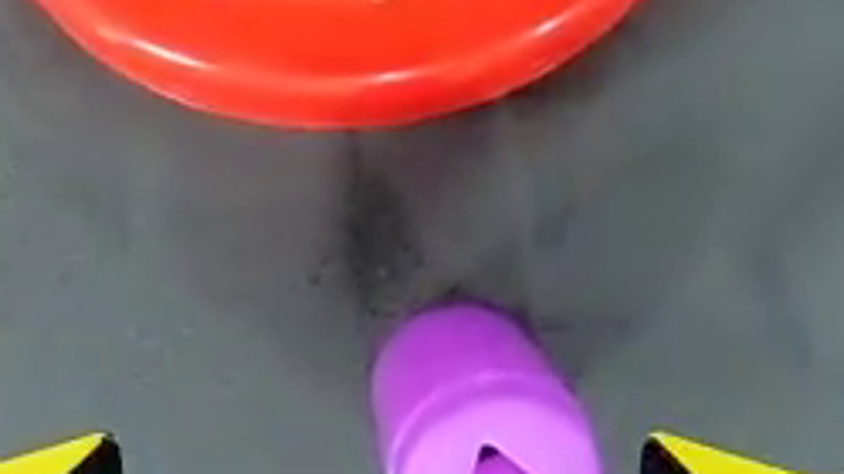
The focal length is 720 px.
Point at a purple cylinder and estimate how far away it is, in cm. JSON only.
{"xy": [483, 441], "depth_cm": 8.8}
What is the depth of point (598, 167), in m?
0.14
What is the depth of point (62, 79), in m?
0.14
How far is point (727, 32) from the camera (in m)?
0.14
